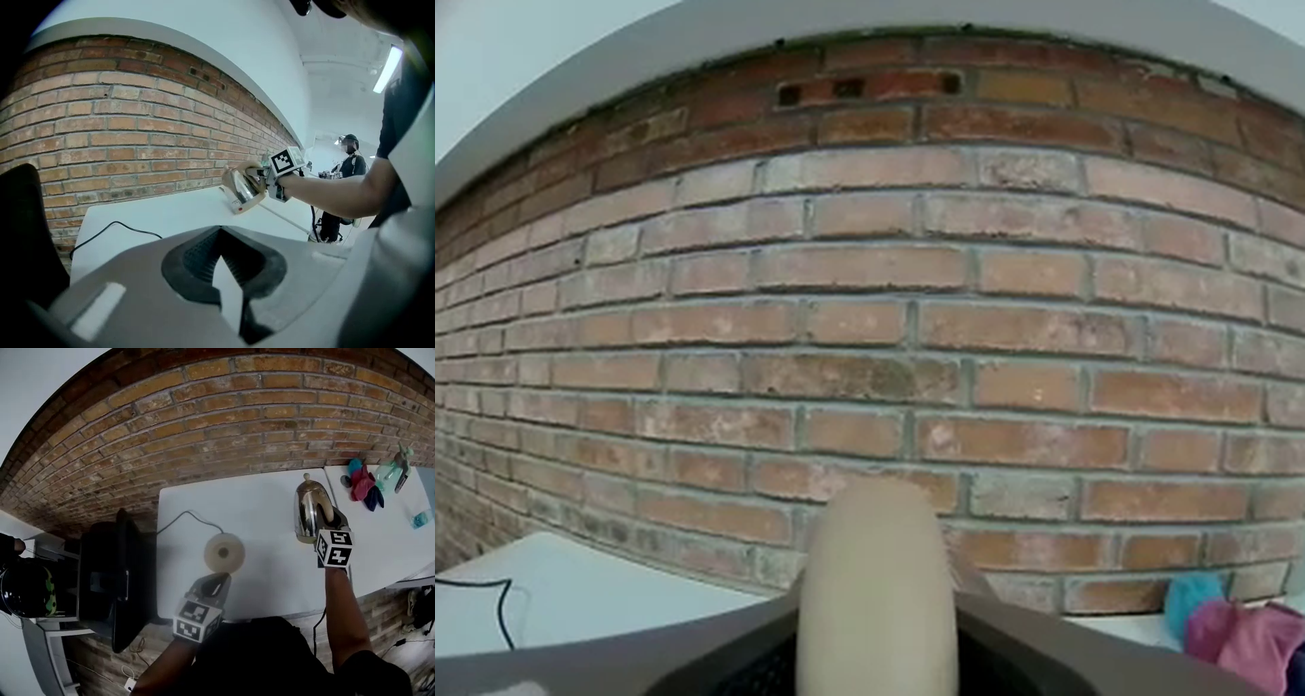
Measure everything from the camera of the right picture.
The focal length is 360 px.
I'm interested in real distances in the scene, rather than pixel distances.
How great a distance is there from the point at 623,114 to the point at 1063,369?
739 mm

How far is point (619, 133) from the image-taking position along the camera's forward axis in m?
0.491

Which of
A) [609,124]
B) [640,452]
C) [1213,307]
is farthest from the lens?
[609,124]

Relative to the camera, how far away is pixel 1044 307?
0.357 m

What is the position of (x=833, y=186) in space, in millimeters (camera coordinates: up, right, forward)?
(187, -43, 410)

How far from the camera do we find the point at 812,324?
0.401 metres

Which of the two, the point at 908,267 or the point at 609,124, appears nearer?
the point at 908,267

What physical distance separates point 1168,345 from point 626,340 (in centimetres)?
66.8

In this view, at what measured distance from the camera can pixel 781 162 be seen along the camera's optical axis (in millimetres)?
426

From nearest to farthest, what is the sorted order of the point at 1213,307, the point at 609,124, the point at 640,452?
the point at 1213,307 → the point at 640,452 → the point at 609,124

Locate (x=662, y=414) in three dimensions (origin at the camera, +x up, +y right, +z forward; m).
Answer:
(-0.079, -0.270, 0.430)

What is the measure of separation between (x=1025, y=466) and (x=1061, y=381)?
0.322 ft

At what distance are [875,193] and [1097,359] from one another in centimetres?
30.0

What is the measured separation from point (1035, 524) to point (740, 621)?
1.183 ft

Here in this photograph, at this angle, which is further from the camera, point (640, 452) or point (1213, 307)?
point (640, 452)

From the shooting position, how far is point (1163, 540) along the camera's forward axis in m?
0.304

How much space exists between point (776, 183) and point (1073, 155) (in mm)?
344

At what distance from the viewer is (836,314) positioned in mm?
397

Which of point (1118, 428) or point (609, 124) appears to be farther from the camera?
point (609, 124)

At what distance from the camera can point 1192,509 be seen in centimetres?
30.1

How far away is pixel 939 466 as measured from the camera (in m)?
0.361

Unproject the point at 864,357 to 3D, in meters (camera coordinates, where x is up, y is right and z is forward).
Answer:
(-0.010, -0.007, 0.387)

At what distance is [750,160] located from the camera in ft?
1.426
